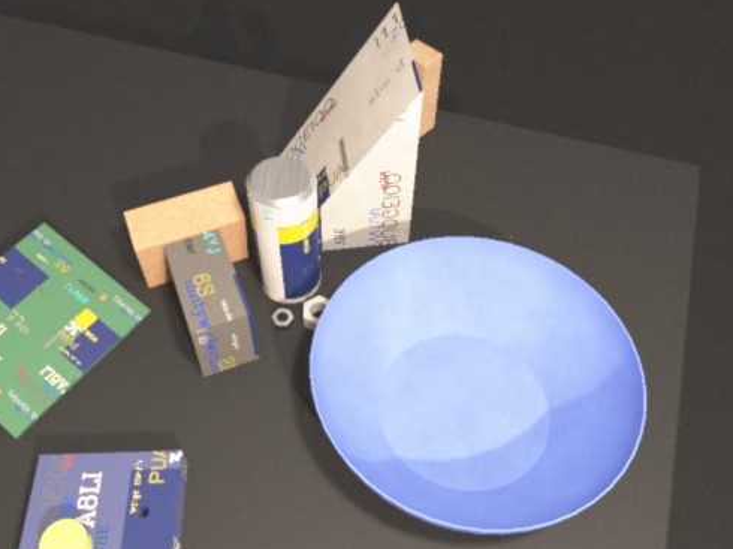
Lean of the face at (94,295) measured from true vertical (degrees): 78°
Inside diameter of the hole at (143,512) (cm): 0.8 cm
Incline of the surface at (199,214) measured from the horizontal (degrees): 11°
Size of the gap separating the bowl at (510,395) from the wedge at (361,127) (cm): 5.6 cm
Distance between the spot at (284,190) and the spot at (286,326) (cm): 13.3 cm
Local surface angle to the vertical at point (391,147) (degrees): 0°
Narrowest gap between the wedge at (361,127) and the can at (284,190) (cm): 0.5 cm
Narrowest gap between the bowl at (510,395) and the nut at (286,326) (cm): 6.3 cm
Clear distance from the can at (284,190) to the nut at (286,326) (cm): 0.9 cm
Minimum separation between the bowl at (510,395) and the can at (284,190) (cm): 4.4 cm
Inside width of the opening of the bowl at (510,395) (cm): 22.8 cm
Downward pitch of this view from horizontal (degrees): 54°
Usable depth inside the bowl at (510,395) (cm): 6.6 cm
